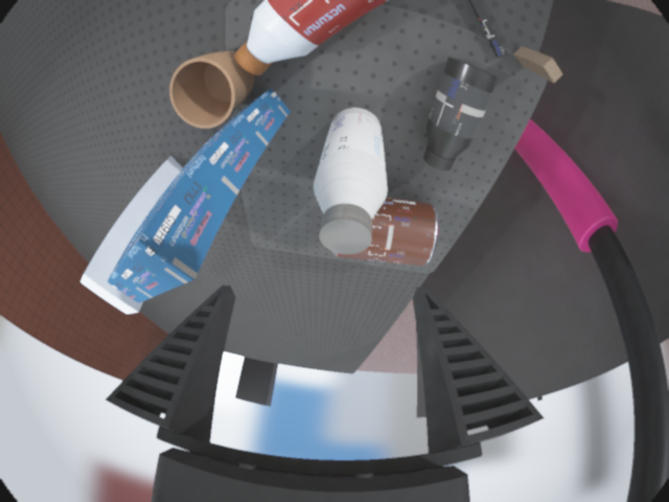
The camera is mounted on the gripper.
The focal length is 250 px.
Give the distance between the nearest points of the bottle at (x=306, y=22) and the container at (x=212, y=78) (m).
0.006
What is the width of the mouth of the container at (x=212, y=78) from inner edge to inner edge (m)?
0.059
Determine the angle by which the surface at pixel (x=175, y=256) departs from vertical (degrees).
0
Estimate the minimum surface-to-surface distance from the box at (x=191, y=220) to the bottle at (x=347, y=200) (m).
0.042
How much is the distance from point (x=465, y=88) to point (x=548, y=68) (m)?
0.075
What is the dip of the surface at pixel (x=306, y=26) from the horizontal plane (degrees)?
28
